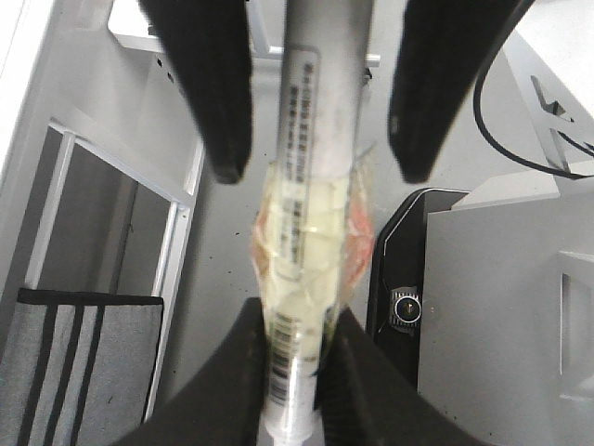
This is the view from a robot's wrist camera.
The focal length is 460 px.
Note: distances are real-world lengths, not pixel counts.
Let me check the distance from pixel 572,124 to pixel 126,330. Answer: 49.1 centimetres
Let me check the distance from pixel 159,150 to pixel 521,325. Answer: 47.4 centimetres
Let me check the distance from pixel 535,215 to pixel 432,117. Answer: 51.1 centimetres
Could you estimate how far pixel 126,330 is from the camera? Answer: 51.8 centimetres
